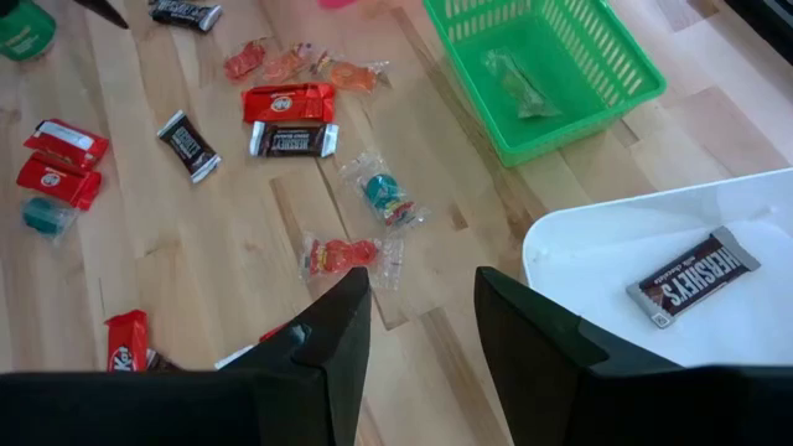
(1) What move in the plane perpendicular to the gripper's axis makes the tool tip face the green basket near [553, 62] head-on (cm)?
Solution: 11.8 to the right and 6.2 up
(2) Please report the distance between the lens and the green basket near [553, 62]. Answer in cm. Number only.
Solution: 32.9
